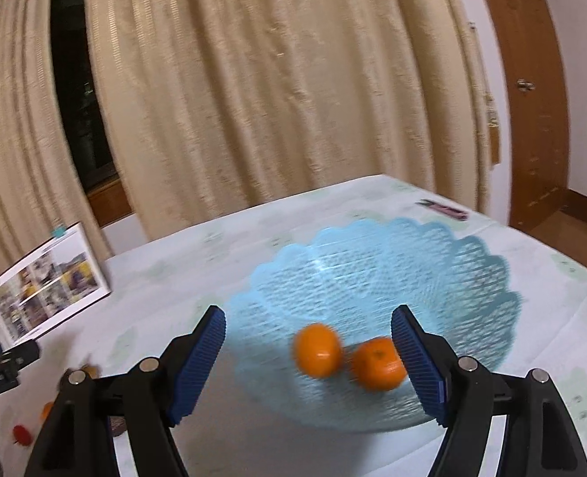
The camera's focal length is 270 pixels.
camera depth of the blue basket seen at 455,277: 0.205 meters
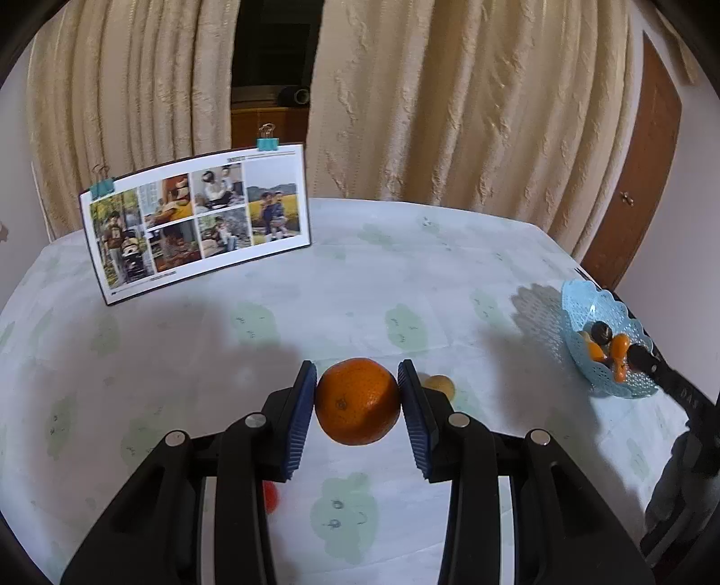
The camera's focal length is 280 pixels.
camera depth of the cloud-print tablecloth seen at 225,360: 0.224 meters
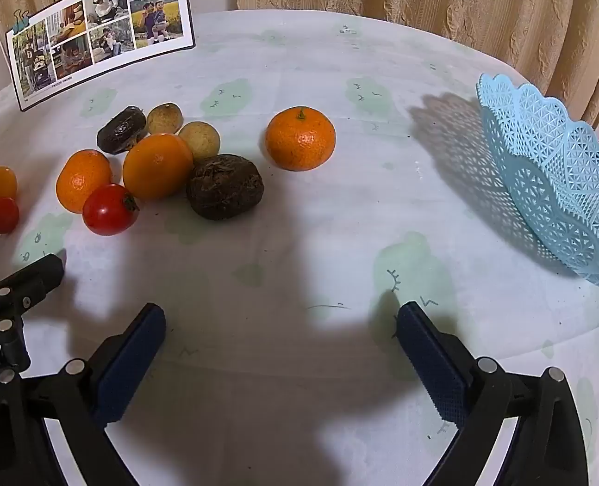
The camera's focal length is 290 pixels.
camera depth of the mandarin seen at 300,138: 0.141 meters
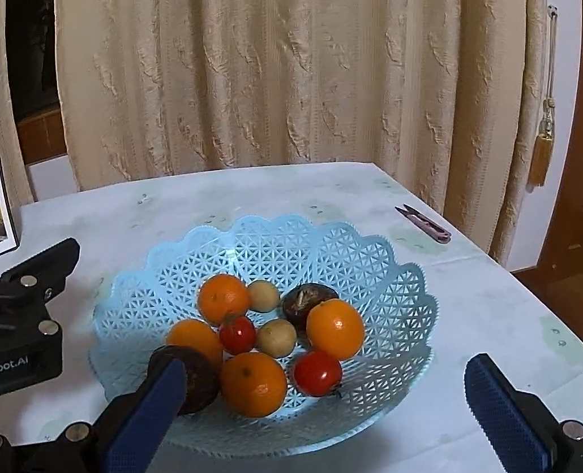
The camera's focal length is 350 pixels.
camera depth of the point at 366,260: 0.263 meters
